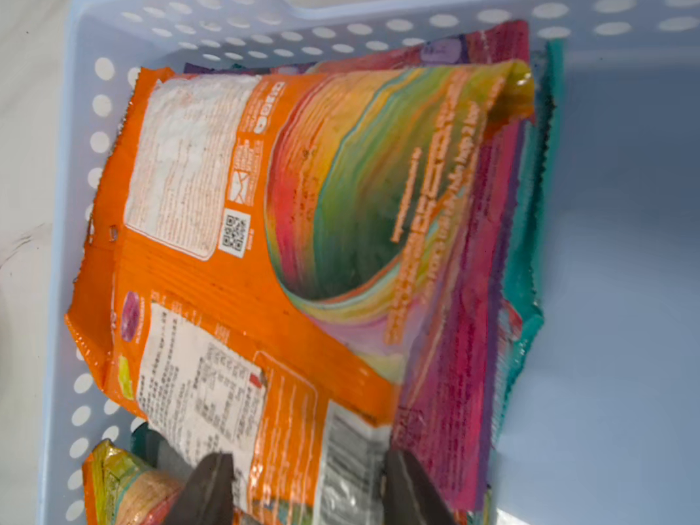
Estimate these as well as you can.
teal bag position in the image:
(522, 269)
